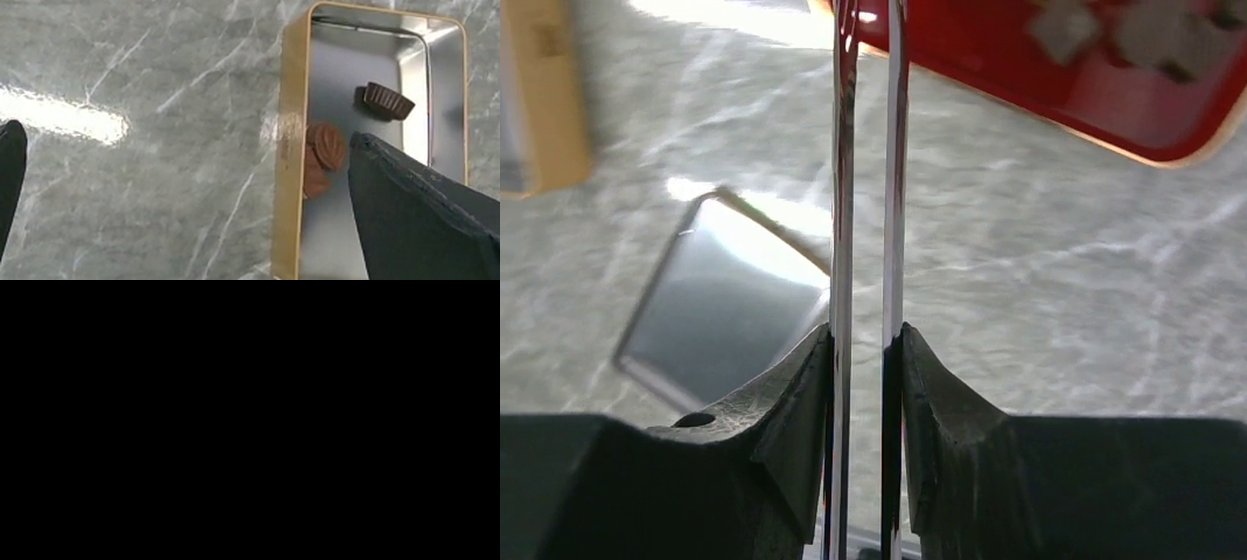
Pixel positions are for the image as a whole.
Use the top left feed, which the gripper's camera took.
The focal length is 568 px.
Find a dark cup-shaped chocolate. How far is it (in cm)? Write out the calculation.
Pixel: (385, 101)
Opposite edges: (362, 91), (408, 115)
Apparent span = √((408 - 362)² + (115 - 91)²) = 52 px
Actual span ≈ 3.7 cm
Distance = focal length · actual span / apparent span = 568 · 3.7 / 52 = 40.4 cm
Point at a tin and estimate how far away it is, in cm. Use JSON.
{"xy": [292, 158], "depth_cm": 37.2}
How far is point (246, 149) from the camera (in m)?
0.40
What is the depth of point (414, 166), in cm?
11.5
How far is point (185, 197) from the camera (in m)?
0.38
